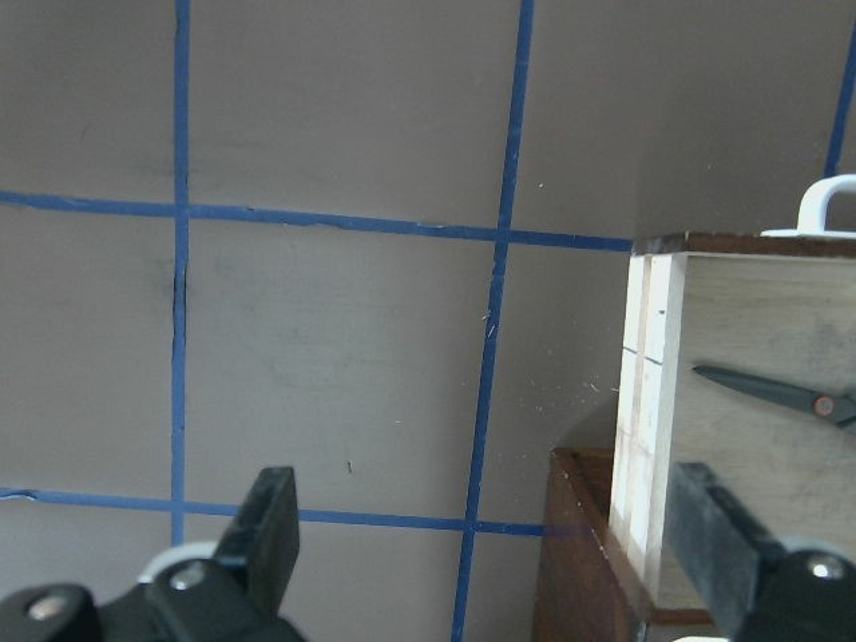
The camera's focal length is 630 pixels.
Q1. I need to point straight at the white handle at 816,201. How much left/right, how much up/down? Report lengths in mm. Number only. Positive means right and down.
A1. 181, -64

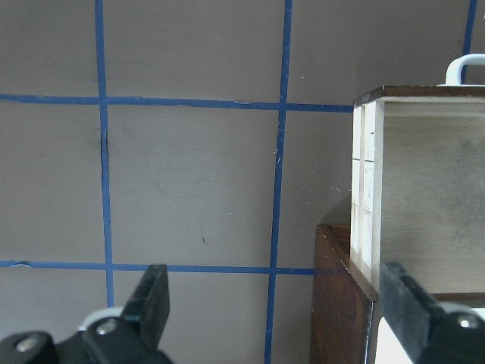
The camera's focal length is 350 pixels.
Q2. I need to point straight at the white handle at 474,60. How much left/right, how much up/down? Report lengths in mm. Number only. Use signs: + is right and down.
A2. 196, -114

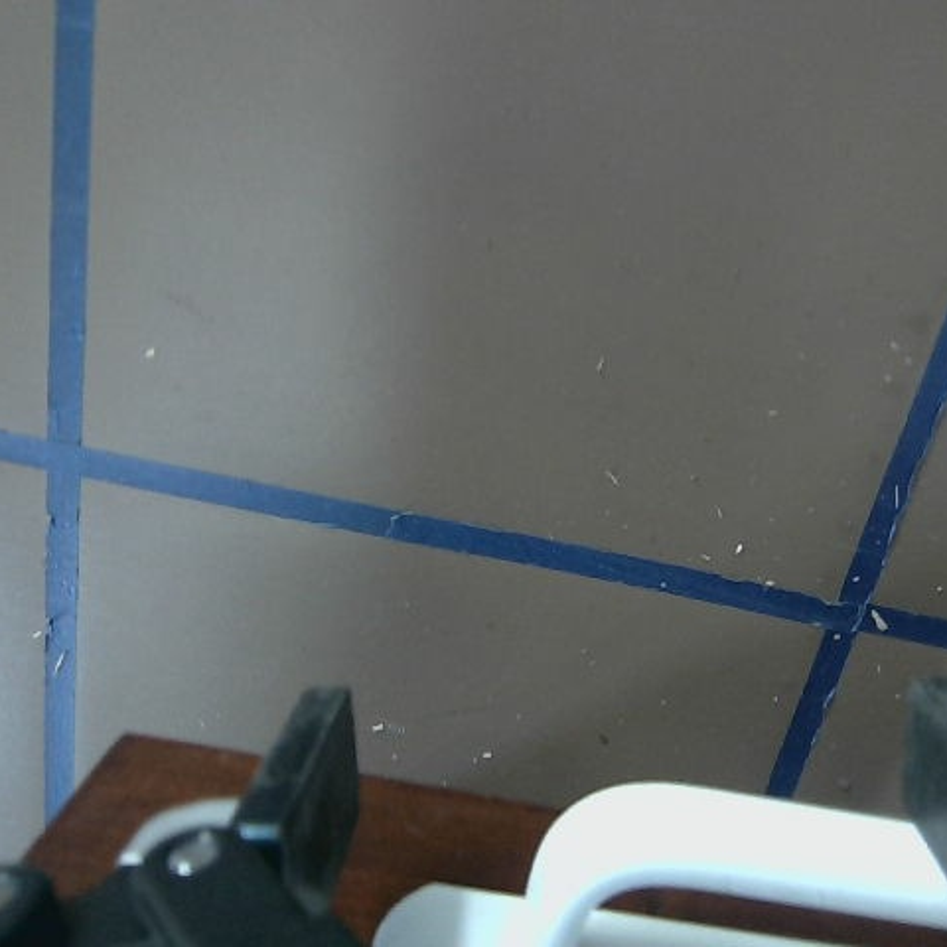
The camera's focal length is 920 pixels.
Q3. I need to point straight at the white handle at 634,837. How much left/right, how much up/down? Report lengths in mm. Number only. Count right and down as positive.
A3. 1, 28

